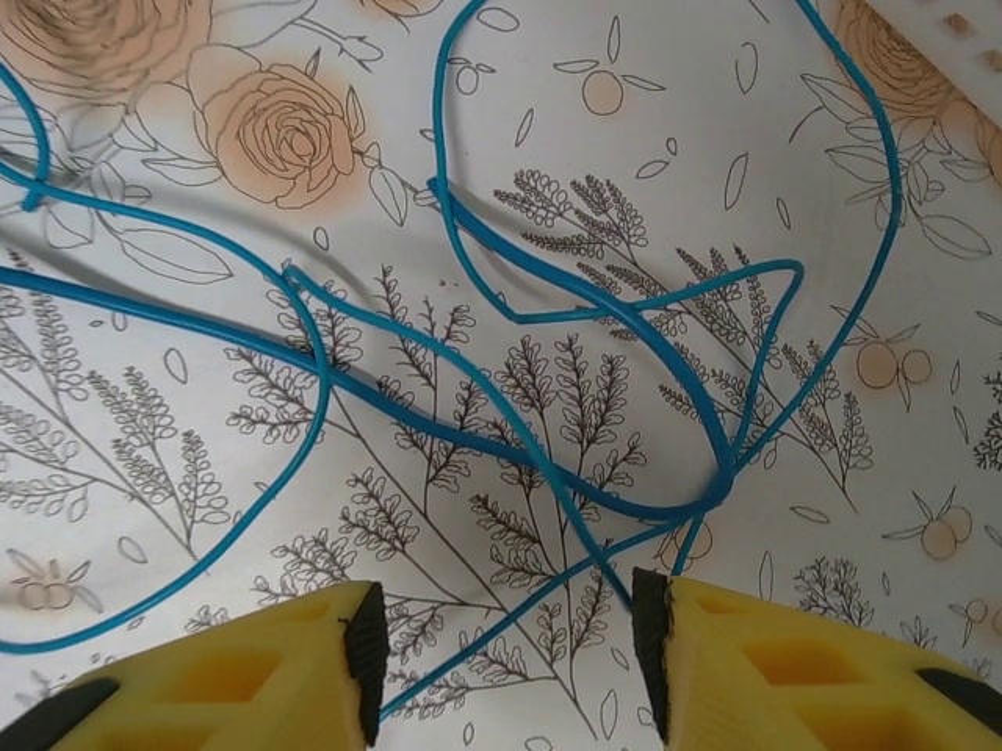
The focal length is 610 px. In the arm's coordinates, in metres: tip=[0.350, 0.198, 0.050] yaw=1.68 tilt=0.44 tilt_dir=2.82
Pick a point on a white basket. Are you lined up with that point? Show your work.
White basket: at (958, 32)
Spot straight below the gripper: (477, 537)
Gap right in the picture ~ 0.094 m
Gap up in the picture ~ 0.100 m
Picture right, in the arm's axes = (cos(yaw), sin(yaw)) = (cos(1.68), sin(1.68)) = (-0.109, 0.994)
Picture up, in the arm's axes = (-sin(yaw), cos(yaw)) = (-0.994, -0.109)
Move = gap right * picture right + gap up * picture up = 0.094 * (-0.109, 0.994) + 0.100 * (-0.994, -0.109) = (-0.110, 0.083) m
New position = tip + move = (0.350, 0.198) + (-0.110, 0.083) = (0.240, 0.281) m
Length of the move = sqrt((-0.110)**2 + 0.083**2) = 0.138 m
Lined up (within 0.02 m)? 0.138 >= 0.02, so no
